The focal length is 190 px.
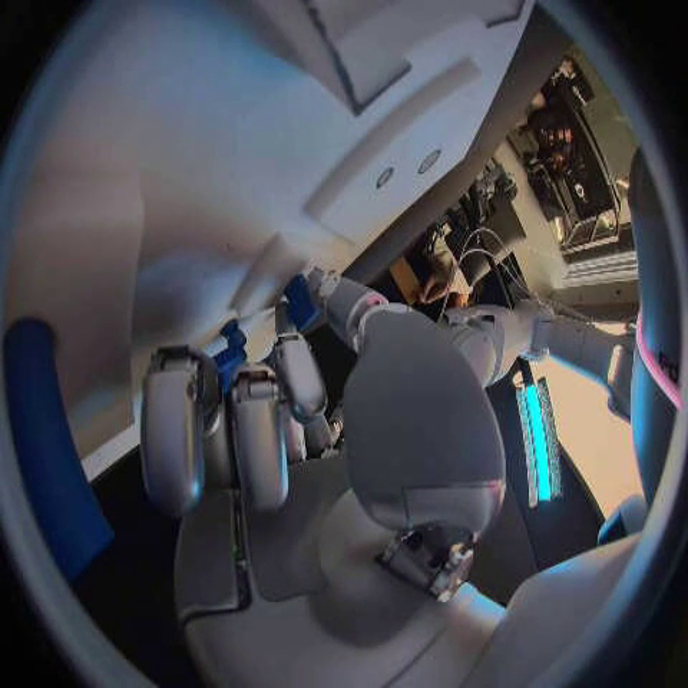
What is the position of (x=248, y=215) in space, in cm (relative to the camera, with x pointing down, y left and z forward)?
(-4.0, 3.5, 6.4)

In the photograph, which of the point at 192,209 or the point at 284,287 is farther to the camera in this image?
the point at 284,287

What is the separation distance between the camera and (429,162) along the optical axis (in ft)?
0.360

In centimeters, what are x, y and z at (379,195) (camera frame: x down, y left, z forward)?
(-7.8, -2.6, 11.2)

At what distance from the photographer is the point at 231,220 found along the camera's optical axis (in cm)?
5.9

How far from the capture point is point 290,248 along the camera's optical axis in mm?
97

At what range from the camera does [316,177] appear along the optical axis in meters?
0.073

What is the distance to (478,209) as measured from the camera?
0.495 metres

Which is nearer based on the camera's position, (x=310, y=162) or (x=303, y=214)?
(x=310, y=162)

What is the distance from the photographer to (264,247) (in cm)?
8.8

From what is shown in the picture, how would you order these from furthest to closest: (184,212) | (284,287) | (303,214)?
(284,287) > (303,214) > (184,212)

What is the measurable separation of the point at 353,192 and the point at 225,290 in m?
0.078

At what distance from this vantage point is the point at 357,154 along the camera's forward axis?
0.240 ft

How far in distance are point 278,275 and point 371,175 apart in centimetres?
7.0

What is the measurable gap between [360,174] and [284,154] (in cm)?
4.1

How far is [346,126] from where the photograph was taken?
58mm

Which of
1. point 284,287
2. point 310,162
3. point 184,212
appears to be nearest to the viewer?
point 184,212

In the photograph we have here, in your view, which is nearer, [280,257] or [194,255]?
[194,255]

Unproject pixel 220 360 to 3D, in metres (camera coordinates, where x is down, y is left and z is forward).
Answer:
(0.011, 0.100, 0.145)

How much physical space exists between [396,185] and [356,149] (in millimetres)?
55

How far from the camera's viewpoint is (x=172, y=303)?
0.063 metres

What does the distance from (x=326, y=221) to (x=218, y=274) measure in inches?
2.31
